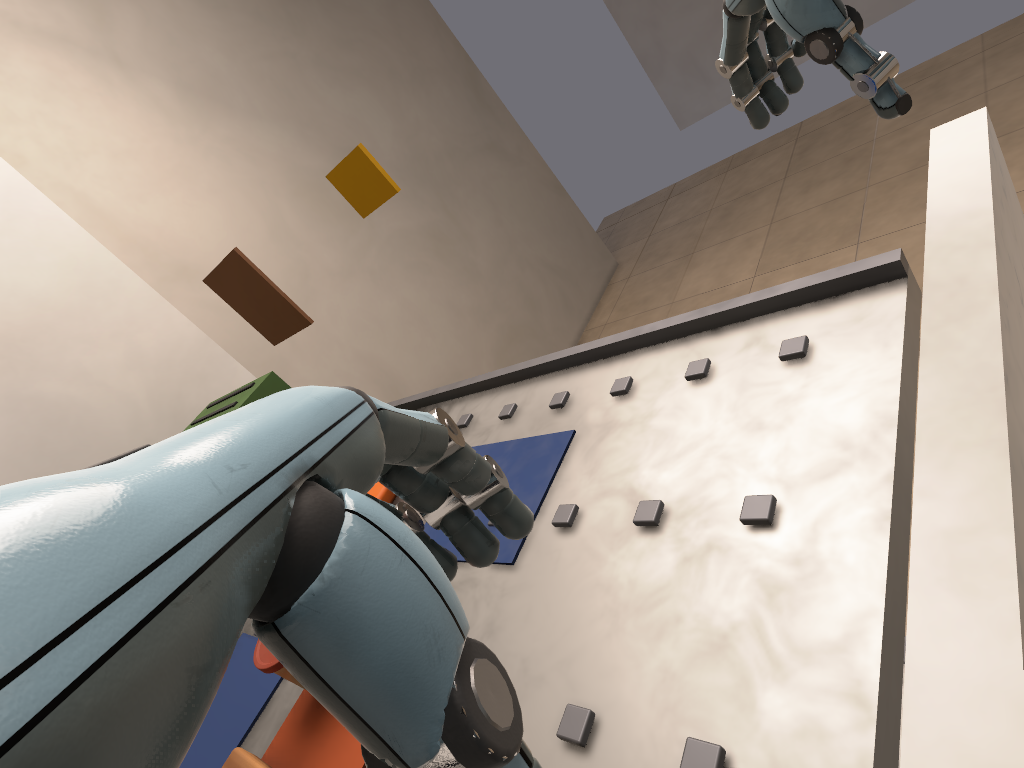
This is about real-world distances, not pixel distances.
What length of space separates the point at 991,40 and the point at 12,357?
372.7cm

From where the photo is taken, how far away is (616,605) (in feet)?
1.621

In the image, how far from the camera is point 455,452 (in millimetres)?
210

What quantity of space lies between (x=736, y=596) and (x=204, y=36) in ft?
8.117

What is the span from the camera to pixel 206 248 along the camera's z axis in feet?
6.445

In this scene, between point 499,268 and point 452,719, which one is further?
point 499,268

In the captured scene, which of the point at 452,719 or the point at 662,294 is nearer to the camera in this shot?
the point at 452,719

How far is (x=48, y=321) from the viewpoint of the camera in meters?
1.284

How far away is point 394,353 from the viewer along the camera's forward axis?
2379 mm

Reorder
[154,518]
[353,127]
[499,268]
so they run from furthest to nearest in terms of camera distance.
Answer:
[499,268], [353,127], [154,518]

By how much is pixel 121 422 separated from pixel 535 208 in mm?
2272

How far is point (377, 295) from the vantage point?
237.5 cm

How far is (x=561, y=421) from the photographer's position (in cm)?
75.6

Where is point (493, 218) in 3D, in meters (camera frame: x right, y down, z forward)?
(-0.089, -0.798, 2.898)

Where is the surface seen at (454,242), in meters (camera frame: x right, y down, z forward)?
(-0.258, -0.636, 2.700)

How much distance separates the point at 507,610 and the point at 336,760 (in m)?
0.216

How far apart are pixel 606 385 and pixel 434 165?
2238 mm

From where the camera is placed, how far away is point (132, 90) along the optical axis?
6.230 feet

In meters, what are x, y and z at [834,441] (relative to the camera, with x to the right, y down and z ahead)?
(0.252, 0.045, 0.470)

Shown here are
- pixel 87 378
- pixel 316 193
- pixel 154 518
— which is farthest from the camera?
pixel 316 193

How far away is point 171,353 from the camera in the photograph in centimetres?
143.4

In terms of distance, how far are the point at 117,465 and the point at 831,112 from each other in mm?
3807

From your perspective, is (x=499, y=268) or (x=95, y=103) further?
(x=499, y=268)
